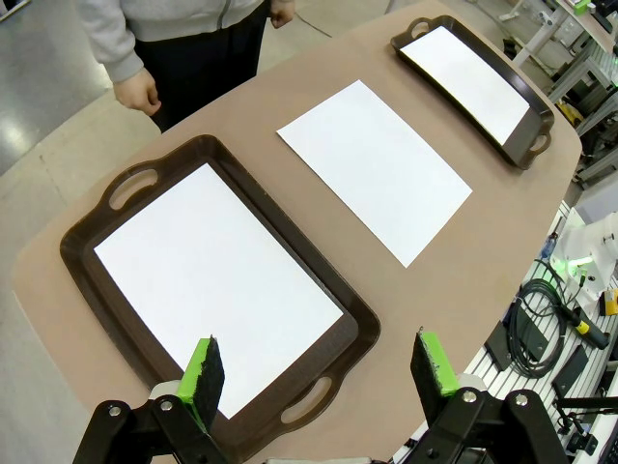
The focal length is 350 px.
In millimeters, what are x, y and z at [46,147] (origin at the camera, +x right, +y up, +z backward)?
(-1277, 435, -1322)

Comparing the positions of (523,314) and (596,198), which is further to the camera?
(596,198)

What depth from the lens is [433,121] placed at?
2.026 ft

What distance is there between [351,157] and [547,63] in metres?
2.857

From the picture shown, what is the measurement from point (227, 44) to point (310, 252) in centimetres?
50.0

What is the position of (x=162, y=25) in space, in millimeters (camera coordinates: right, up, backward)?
(-267, 386, -518)

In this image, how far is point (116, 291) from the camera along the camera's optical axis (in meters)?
0.423

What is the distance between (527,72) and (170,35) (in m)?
2.621

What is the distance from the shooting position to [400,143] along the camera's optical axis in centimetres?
58.4

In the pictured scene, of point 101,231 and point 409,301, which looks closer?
point 101,231

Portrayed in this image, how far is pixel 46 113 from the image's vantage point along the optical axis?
1.366 m

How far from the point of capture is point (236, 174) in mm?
496

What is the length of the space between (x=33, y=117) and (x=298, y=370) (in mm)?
1878

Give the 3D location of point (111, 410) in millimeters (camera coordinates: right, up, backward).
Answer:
(-60, -52, -84)

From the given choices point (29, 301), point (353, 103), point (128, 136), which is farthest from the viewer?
point (128, 136)

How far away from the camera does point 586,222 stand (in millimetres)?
1598

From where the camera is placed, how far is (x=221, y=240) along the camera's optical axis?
47.1cm

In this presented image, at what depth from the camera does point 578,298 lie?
0.722 meters

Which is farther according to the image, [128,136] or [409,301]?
[128,136]

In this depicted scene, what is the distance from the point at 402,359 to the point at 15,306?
154.7cm

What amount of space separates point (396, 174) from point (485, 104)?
317 mm

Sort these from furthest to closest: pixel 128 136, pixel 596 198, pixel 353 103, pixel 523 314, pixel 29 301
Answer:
1. pixel 596 198
2. pixel 128 136
3. pixel 523 314
4. pixel 353 103
5. pixel 29 301

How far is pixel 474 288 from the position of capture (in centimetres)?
53.0
